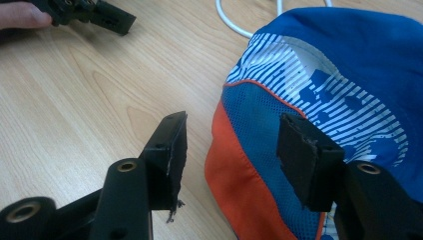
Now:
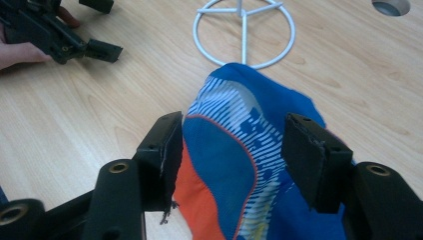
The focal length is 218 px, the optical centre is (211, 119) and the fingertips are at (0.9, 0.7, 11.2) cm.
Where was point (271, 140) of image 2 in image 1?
[346, 109]
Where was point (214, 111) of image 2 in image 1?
[266, 75]
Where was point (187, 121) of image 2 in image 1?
[227, 90]
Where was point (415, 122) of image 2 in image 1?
out of view
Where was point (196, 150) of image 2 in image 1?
[242, 125]
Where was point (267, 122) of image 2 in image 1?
[344, 82]
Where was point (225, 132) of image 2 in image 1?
[281, 101]
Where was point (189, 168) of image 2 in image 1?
[234, 148]
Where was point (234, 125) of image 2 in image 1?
[292, 93]
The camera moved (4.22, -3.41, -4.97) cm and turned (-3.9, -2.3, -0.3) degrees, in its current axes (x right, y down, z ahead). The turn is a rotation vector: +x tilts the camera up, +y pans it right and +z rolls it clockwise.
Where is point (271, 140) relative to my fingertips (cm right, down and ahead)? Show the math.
Same point in image 1: (346, 109)
Lens distortion: small
Corrected for the turn = (346, 109) rotated by (3.9, 2.3, 0.3) degrees = (359, 94)
Shift in x = 359 - 271 = 88 px
Pixels from centre = 359 - 211 = 148 px
Depth = (focal length * move right - pixels from centre * move ahead) / shift = (218 * 4.22 - 148 * (-4.97)) / 88 = (919.96 - (-735.56)) / 88 = 1655.52 / 88 = 18.8 cm
Right of the camera = (x - centre x) * depth / focal length = (271 - 211) * 18.8 / 218 = 5.2 cm
Down from the camera = (y - centre y) * depth / focal length = (140 - 119) * 18.8 / 218 = 1.8 cm
From the fingertips = (right, down, depth) - fingertips = (5.2, 1.8, 18.8) - (0.9, 0.7, 11.2) = (4.3, 1.1, 7.6) cm
Between the fingers? no
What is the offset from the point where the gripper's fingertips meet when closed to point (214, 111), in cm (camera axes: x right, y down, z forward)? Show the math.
Same point in image 1: (266, 75)
Lens distortion: small
Corrected for the turn = (266, 75) rotated by (3.9, 2.3, 0.3) degrees = (277, 59)
Shift in x = 277 - 214 = 63 px
Pixels from centre = 277 - 211 = 66 px
Depth = (focal length * move right - pixels from centre * move ahead) / shift = (218 * 4.22 - 66 * (-4.97)) / 63 = (919.96 - (-328.02)) / 63 = 1247.98 / 63 = 19.8 cm
Right of the camera = (x - centre x) * depth / focal length = (214 - 211) * 19.8 / 218 = 0.3 cm
Down from the camera = (y - centre y) * depth / focal length = (111 - 119) * 19.8 / 218 = -0.7 cm
From the fingertips = (right, down, depth) - fingertips = (0.3, -0.7, 19.8) - (0.9, 0.7, 11.2) = (-0.6, -1.4, 8.6) cm
Between the fingers? no
